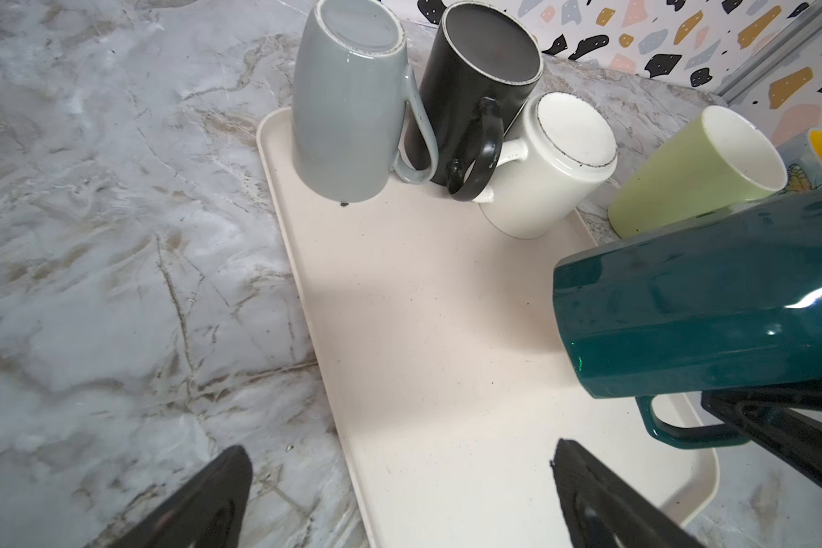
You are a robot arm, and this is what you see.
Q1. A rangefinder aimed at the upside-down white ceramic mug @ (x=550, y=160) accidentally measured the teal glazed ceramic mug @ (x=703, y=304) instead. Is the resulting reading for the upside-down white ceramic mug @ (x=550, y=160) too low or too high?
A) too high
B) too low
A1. B

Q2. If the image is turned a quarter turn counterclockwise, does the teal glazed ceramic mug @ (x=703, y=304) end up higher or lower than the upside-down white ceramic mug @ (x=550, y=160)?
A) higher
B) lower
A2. A

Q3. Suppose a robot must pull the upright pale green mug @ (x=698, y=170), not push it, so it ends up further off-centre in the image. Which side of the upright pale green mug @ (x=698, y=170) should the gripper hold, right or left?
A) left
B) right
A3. B

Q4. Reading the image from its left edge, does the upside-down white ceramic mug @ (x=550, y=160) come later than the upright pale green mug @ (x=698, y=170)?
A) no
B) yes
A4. A

